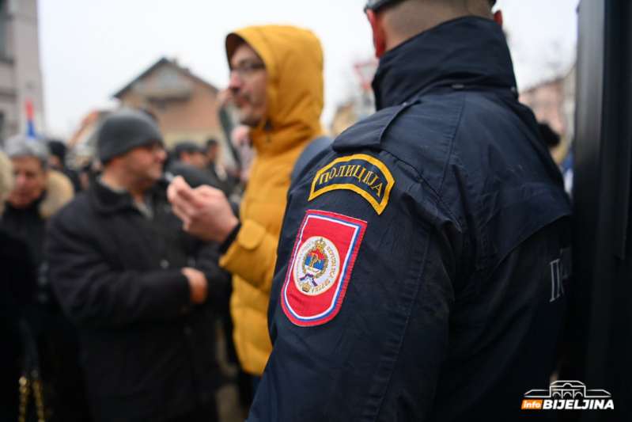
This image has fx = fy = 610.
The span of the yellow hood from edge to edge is 0.24 meters.
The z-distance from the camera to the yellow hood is 1.51 meters.
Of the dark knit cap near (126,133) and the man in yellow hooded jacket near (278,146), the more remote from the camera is the dark knit cap.
